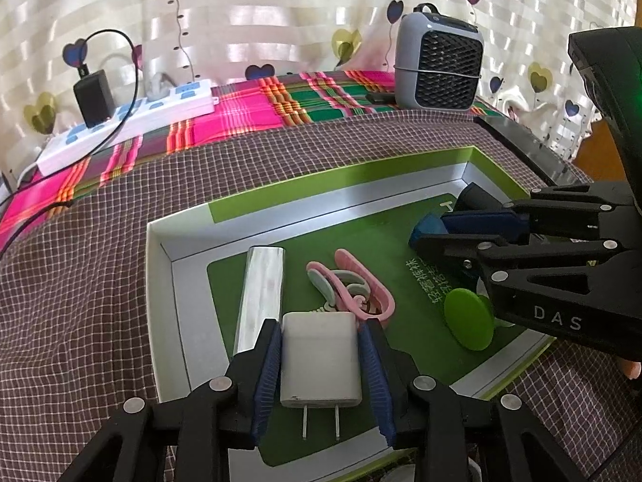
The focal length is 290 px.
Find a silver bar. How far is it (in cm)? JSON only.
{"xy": [262, 291], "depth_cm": 14.4}
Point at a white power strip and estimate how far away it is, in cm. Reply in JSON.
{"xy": [129, 124], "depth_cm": 26.9}
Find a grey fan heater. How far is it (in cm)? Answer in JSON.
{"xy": [439, 66], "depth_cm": 26.3}
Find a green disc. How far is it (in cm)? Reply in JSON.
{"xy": [470, 318], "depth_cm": 12.2}
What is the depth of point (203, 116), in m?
0.303
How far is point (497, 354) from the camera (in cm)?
13.1
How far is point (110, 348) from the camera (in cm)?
12.6
